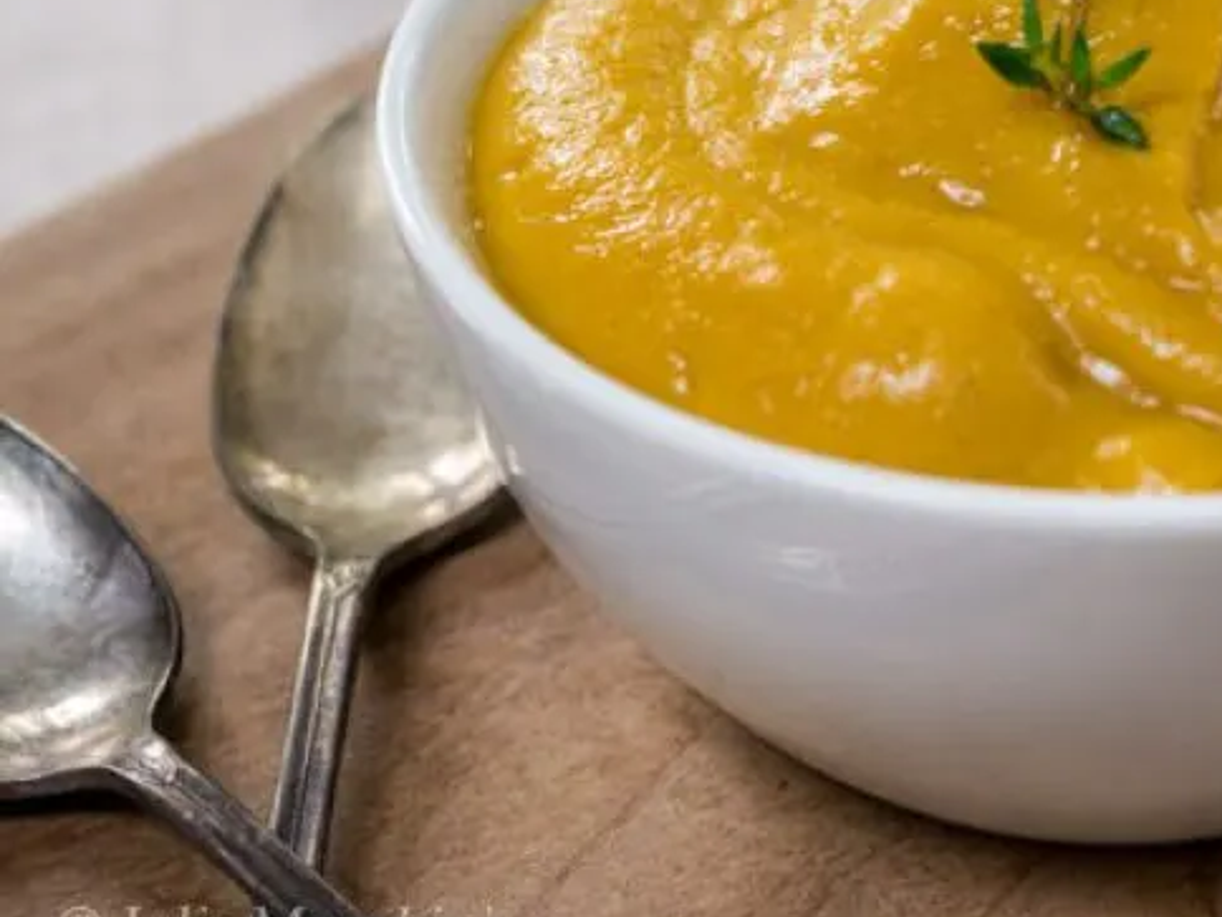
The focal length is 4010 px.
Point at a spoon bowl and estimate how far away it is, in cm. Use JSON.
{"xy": [342, 372], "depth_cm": 39.9}
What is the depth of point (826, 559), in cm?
32.1
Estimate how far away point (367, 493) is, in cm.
38.6
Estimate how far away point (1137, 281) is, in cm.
33.7
